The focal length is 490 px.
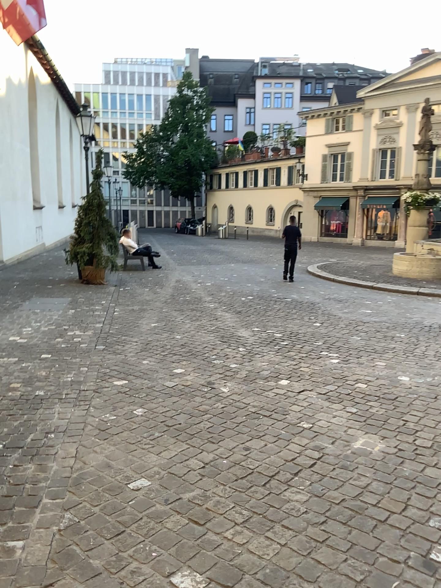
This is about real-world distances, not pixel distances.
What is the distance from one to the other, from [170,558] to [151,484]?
1.85ft

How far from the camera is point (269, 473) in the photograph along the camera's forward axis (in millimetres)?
2561

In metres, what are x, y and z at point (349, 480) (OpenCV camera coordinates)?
(0.66, 0.98, 2.49)

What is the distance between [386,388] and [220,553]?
2434 mm

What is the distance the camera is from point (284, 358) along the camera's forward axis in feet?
15.8

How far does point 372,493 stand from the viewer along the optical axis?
237 centimetres

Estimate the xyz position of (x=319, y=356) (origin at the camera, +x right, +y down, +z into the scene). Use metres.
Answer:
(1.00, 0.68, 4.89)

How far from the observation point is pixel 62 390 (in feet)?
12.5

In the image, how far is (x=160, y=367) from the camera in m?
4.49

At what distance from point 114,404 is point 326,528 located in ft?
6.25

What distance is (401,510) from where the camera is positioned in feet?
7.32

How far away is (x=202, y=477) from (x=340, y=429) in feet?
3.51

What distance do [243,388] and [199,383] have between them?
0.37 meters

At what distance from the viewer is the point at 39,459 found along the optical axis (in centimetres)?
269

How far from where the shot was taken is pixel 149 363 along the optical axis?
462 cm

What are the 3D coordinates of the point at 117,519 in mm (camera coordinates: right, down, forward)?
(-447, 1011, 2135)

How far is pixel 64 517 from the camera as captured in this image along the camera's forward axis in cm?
215
